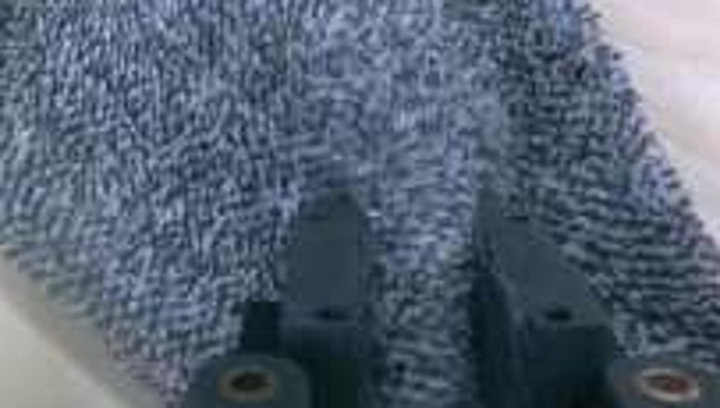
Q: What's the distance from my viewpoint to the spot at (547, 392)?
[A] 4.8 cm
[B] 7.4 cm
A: [B]
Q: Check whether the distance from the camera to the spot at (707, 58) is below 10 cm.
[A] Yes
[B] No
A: [B]
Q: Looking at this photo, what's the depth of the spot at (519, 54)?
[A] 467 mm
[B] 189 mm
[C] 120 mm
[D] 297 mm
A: [C]
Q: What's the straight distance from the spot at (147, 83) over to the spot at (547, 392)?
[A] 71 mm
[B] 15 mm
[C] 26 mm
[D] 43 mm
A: [A]
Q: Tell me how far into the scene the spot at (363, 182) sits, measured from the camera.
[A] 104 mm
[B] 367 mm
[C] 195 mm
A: [A]
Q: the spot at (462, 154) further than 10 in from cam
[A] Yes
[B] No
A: [B]
